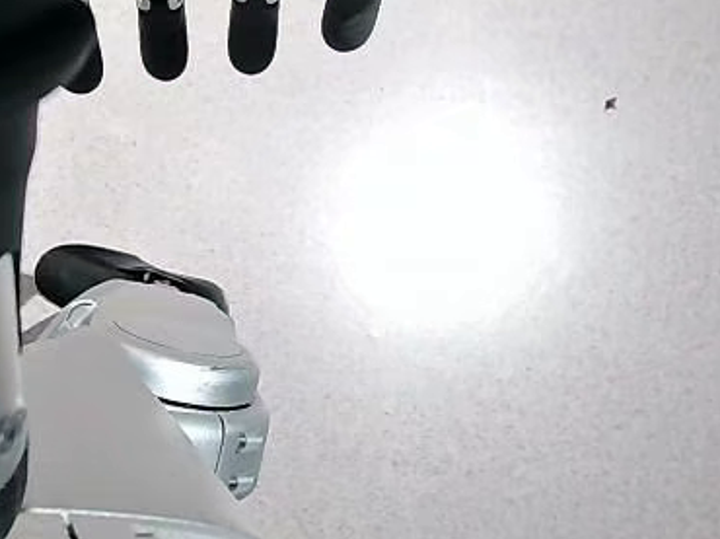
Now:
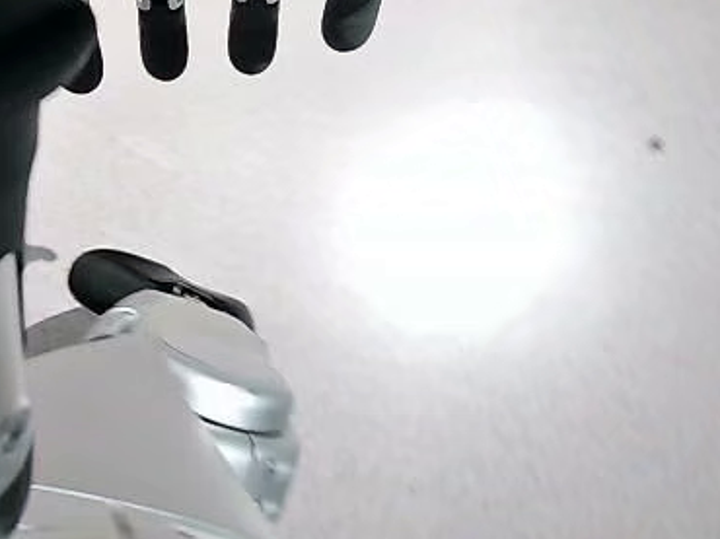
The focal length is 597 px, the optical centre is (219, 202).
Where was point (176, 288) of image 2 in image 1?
[145, 276]
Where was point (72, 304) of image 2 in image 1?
[35, 299]
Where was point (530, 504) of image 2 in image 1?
[513, 469]
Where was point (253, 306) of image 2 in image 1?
[224, 287]
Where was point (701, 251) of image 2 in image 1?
[662, 204]
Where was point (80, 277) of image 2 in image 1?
[48, 272]
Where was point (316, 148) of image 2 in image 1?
[277, 128]
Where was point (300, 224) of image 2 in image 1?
[266, 205]
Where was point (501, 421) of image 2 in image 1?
[478, 387]
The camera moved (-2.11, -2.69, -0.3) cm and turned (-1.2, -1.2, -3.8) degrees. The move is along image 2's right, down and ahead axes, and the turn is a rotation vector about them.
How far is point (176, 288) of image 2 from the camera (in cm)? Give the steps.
Same point in image 1: (145, 276)
Lens distortion: small
Corrected for the turn = (145, 276) rotated by (1.2, 1.2, 3.8) degrees = (154, 259)
Disparity in y = 259 - 288 = -29 px
Pixels from centre = 259 - 202 = 57 px
Depth = (focal length · move down - pixels from centre · move ahead) / disparity = (597 · (-2.69) - 57 · (-0.3)) / (-29) = (-1605.93 - (-17.1)) / (-29) = -1588.83 / (-29) = 54.8 cm
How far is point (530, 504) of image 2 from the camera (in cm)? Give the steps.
Same point in image 1: (513, 469)
Lens distortion: small
Corrected for the turn = (513, 469) rotated by (1.2, 1.2, 3.8) degrees = (508, 476)
Disparity in y = 476 - 504 = -28 px
Pixels from centre = 476 - 202 = 274 px
Depth = (focal length · move down - pixels from centre · move ahead) / disparity = (597 · (-2.69) - 274 · (-0.3)) / (-28) = (-1605.93 - (-82.2)) / (-28) = -1523.73 / (-28) = 54.4 cm
